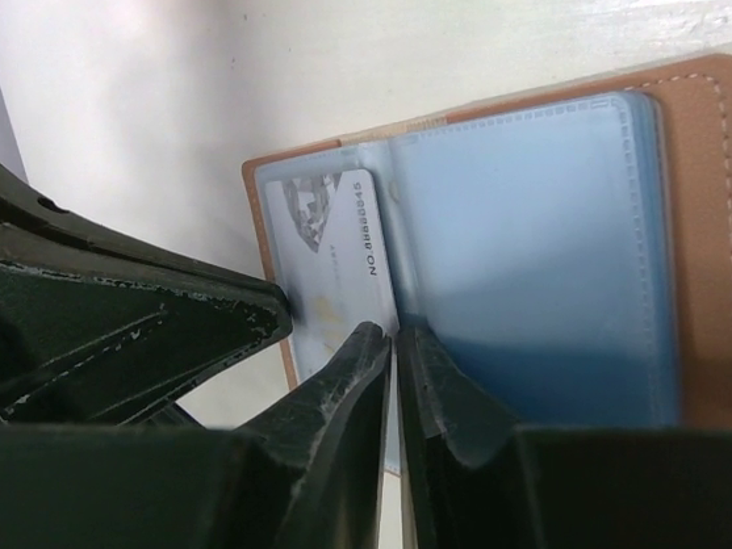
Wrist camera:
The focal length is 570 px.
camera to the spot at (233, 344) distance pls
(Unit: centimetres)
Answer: about 17.8cm
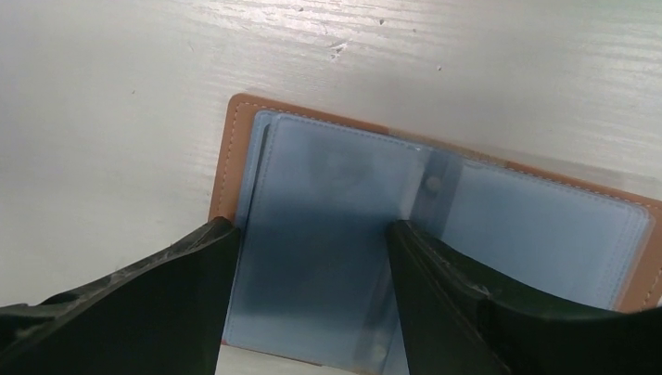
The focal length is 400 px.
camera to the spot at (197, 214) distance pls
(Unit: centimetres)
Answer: about 16.3cm
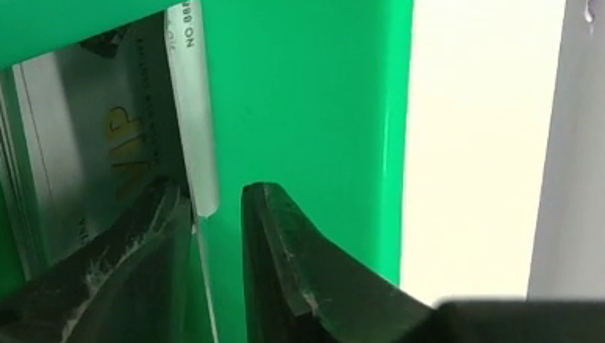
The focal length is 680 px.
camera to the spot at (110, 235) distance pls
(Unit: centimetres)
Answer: about 9.9cm
